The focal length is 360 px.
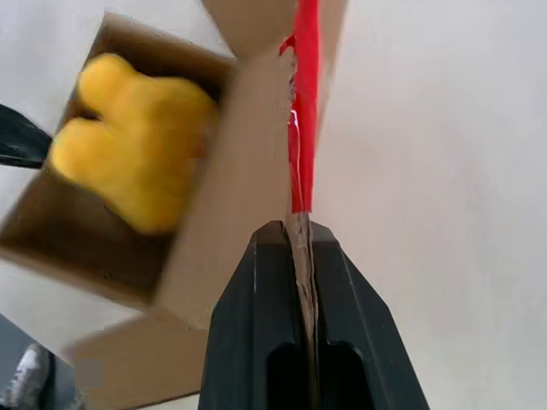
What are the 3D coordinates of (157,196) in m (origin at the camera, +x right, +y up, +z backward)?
(-0.064, 0.005, -0.195)

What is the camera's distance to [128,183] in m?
0.189

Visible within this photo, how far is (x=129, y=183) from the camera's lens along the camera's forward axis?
18.9cm

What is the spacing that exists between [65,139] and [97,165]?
0.068 feet

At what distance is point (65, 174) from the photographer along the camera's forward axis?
0.187 metres

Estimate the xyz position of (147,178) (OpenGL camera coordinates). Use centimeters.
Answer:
(-6.8, 1.4, -19.1)

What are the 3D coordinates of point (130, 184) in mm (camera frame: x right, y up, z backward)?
(-77, 11, -189)

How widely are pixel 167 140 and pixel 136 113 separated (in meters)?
0.021

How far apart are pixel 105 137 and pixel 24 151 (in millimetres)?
51

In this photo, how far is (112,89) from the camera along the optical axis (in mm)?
187

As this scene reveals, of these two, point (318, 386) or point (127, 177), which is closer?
point (318, 386)

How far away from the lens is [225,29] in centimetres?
20.6

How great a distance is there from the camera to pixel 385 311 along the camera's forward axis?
6.5 centimetres

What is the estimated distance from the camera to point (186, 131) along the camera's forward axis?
192 mm

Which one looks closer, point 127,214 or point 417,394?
point 417,394

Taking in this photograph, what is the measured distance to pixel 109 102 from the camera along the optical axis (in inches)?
7.39

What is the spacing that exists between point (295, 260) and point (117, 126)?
15.5 cm

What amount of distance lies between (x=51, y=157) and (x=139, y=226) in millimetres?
62

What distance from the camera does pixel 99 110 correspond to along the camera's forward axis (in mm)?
192

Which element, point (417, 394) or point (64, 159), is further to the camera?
point (64, 159)

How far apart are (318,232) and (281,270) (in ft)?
0.048
